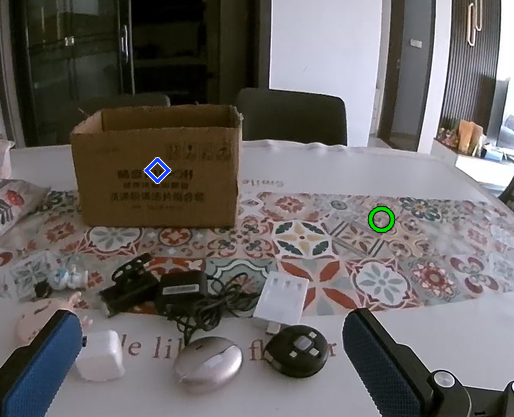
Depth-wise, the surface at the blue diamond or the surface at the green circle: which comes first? surface at the blue diamond
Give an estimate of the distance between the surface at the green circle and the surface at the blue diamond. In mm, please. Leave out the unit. 377
